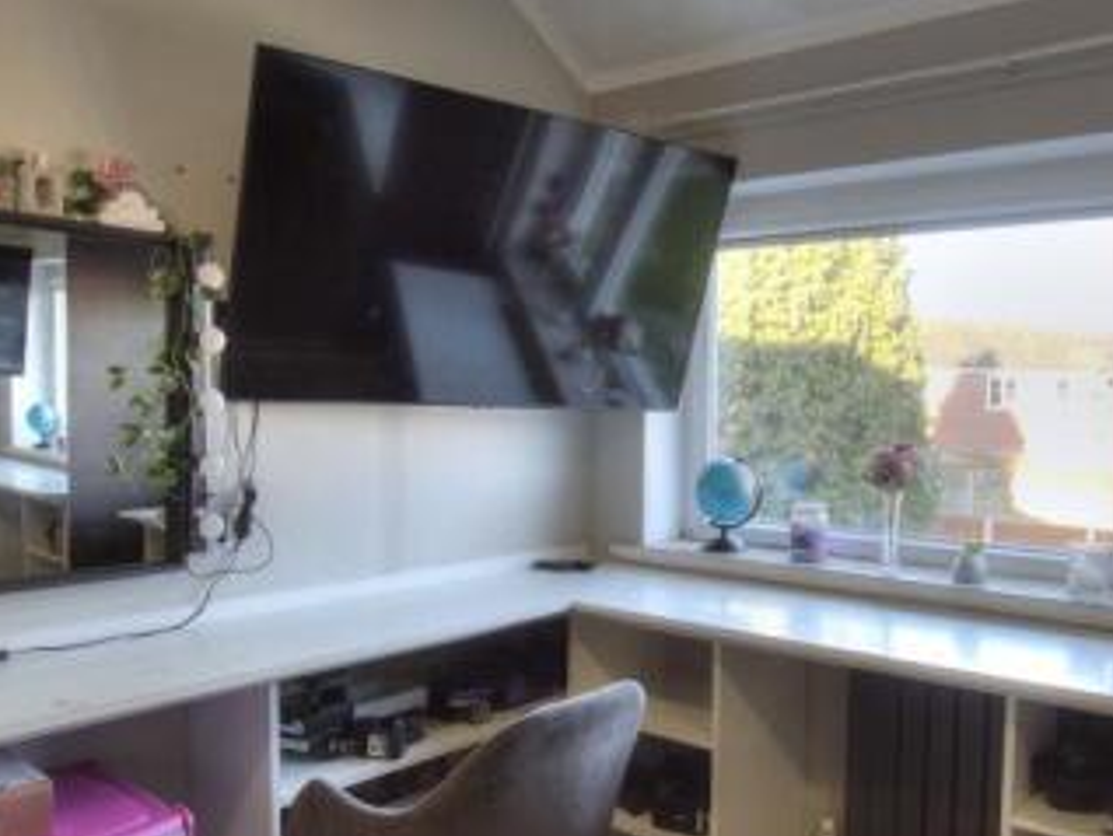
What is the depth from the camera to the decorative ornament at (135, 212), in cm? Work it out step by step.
Opposite edges: (95, 213), (166, 226)
Actual span across the view ≈ 14.0 cm
Apparent span = √((166 - 95)² + (226 - 213)²) = 72 px
Focal length ≈ 950 px
Depth = focal length × actual span / apparent span = 950 × 14.0 / 72 = 184.7 cm
